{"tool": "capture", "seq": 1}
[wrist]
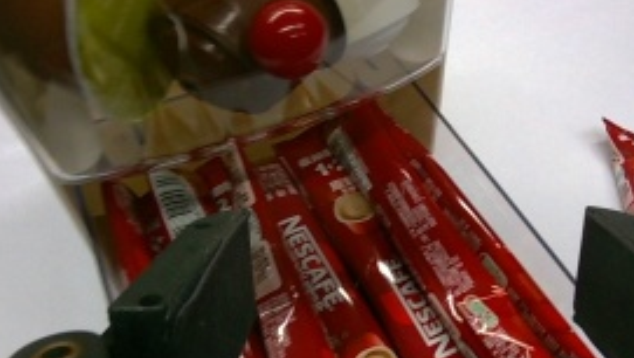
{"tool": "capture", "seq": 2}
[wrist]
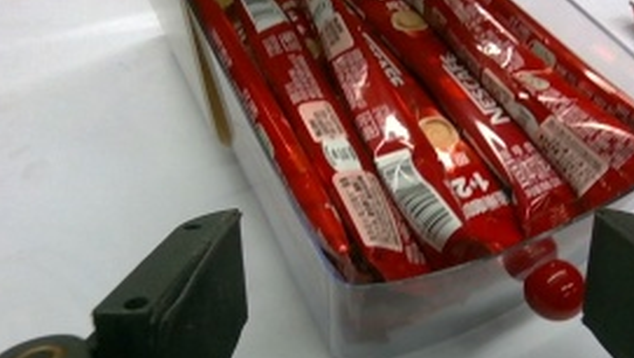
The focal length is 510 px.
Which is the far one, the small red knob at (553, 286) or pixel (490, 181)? pixel (490, 181)
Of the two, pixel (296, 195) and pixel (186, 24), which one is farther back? pixel (186, 24)
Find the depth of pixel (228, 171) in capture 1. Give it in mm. 181
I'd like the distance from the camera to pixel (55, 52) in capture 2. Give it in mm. 326
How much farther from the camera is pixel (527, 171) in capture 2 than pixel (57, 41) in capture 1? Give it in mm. 36
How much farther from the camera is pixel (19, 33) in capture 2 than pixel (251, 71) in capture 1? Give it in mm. 220
